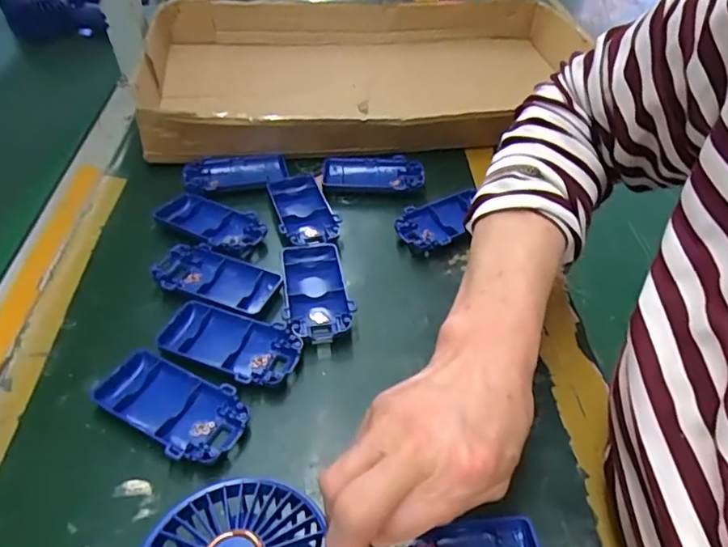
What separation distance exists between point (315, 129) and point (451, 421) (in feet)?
1.17

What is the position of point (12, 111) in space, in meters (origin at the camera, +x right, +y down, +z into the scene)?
(-0.575, -0.265, 0.883)

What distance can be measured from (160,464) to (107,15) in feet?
1.80

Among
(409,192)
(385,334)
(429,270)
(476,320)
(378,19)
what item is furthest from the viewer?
(378,19)

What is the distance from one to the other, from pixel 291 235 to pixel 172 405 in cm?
16.9

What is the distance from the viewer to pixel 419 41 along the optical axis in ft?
2.64

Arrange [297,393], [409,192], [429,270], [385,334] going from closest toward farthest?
[297,393]
[385,334]
[429,270]
[409,192]

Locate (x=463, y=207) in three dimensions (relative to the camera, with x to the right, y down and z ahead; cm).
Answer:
(9.0, -5.9, 48.7)

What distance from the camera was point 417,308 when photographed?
410 mm

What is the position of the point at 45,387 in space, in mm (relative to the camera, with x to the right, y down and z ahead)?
(-207, 74, 350)

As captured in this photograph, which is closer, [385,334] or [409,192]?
[385,334]

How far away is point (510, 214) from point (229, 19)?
23.12 inches

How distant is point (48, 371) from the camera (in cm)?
36.1

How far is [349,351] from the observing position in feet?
1.22

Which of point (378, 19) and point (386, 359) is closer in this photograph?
point (386, 359)

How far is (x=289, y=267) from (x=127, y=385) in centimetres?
14.5

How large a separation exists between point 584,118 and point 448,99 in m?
0.54

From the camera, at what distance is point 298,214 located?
483mm

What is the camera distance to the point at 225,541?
0.24 metres

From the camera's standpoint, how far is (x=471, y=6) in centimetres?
76.4

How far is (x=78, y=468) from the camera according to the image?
0.31 m

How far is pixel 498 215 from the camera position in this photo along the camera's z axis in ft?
1.04
